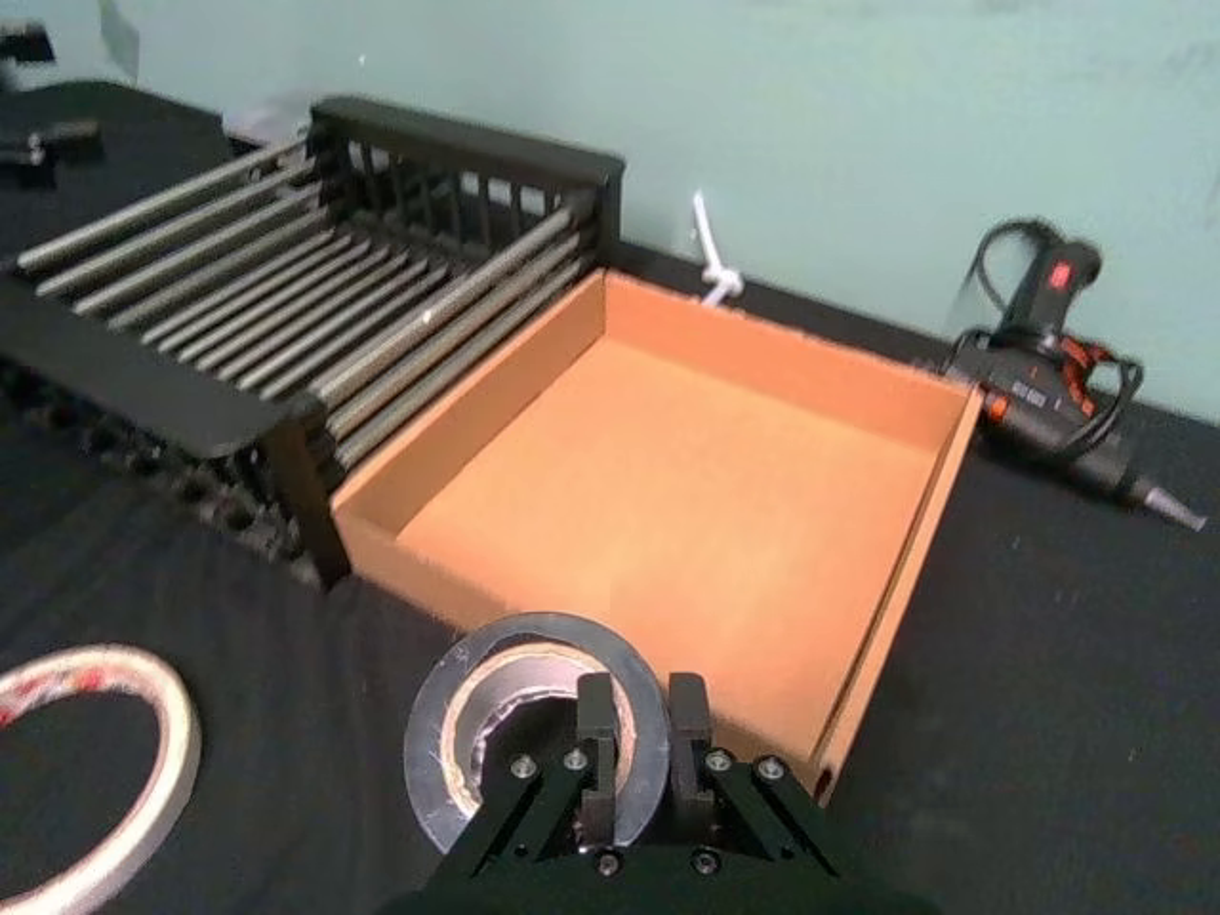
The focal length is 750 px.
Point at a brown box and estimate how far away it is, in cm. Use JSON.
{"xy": [717, 485], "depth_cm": 33.9}
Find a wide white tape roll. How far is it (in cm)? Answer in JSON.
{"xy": [100, 668], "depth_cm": 26.6}
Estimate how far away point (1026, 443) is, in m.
0.33
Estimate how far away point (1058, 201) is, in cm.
36.0
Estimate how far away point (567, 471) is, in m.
0.35
